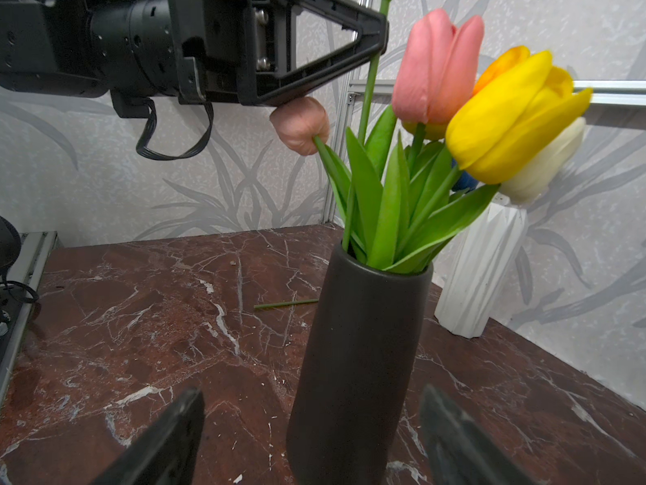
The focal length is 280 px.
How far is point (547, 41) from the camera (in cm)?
47.7
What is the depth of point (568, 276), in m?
0.484
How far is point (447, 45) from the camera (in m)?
0.123
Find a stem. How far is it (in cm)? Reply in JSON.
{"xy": [301, 302], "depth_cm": 49.8}
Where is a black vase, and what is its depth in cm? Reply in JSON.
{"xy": [361, 349], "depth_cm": 18.3}
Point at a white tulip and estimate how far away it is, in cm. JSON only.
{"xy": [524, 187], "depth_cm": 13.2}
